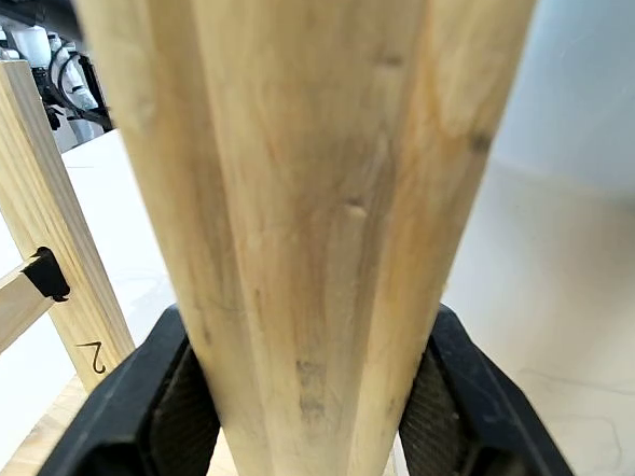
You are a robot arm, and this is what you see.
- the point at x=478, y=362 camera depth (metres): 0.059
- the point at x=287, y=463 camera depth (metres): 0.079
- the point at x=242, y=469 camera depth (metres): 0.085
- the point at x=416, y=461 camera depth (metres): 0.065
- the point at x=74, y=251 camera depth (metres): 0.163
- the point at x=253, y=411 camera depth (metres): 0.068
